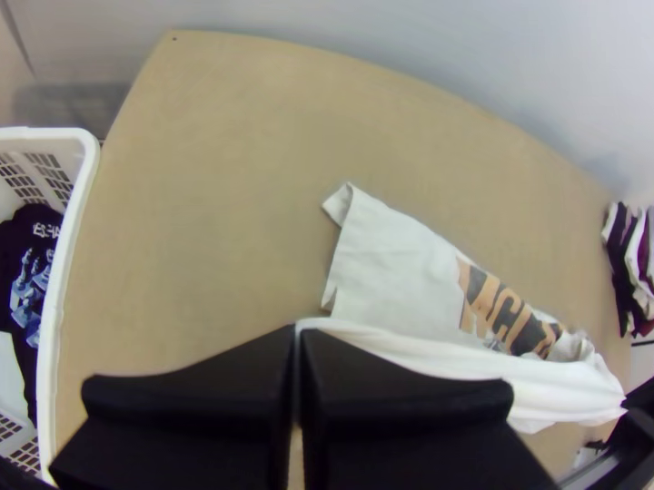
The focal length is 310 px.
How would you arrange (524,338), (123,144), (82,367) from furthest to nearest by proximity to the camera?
(524,338) > (123,144) > (82,367)

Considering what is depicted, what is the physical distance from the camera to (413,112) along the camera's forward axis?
0.407 meters

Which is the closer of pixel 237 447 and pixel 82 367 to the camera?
pixel 237 447

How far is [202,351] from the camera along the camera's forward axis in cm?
27.1

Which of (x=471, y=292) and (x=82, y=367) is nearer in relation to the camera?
(x=82, y=367)

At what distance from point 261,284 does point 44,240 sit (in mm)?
506

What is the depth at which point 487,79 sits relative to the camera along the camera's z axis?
0.505m

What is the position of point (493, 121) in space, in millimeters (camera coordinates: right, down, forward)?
(289, -210, 452)

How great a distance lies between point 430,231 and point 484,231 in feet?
0.316

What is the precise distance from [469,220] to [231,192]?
0.965 ft

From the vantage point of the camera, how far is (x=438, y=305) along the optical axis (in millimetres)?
336

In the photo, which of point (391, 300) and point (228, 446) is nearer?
point (228, 446)

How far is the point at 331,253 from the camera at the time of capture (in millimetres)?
325

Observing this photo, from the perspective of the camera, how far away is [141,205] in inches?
11.47

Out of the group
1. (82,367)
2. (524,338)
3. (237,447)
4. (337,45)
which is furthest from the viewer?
(337,45)

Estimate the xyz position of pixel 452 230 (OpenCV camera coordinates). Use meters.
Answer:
(0.157, -0.018, 0.368)

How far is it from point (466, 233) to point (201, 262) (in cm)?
31.4

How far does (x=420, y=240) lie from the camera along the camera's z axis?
0.342m

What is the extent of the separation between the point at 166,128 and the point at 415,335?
1.218 ft

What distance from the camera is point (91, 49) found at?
0.396m

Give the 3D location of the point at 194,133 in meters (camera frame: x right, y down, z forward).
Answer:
(-0.151, -0.131, 0.326)

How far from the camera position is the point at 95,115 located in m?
0.586

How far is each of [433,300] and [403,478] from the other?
0.325 m
